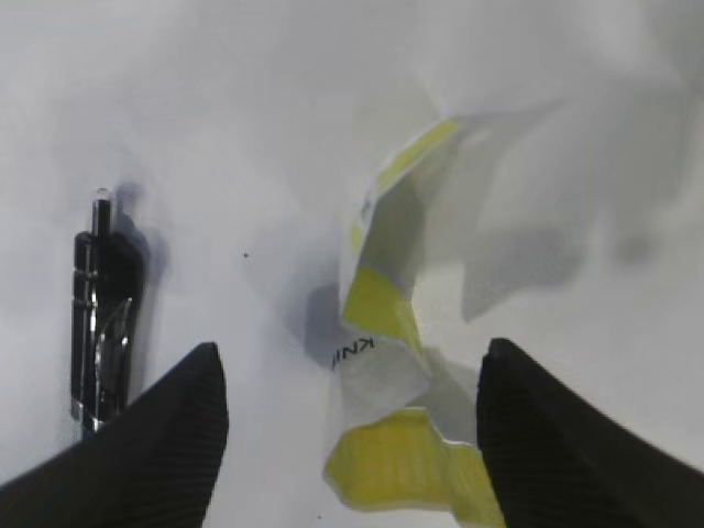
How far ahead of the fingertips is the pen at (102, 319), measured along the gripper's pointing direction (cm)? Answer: 1.5 centimetres
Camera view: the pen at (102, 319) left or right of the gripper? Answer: left
